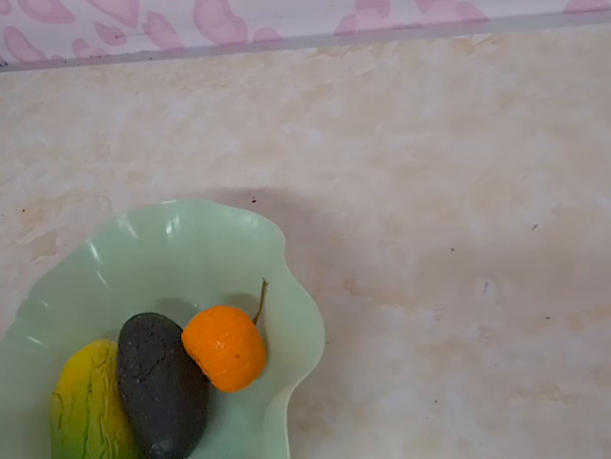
Between the dark oval fruit seen at (161, 379) and the bowl seen at (178, 258), which is tinier in actual size?
dark oval fruit

For grasp planning: is the width of the orange-yellow fruit seen at (222, 338) less than 2 in? True or false?
True

Relative to the bowl seen at (178, 258), where is the yellow-green fruit seen at (95, 448) along the camera's left/right, up/down and forward/back axes? Answer in inches. Positive means left and down and forward.
[+1.3, +3.9, -2.7]

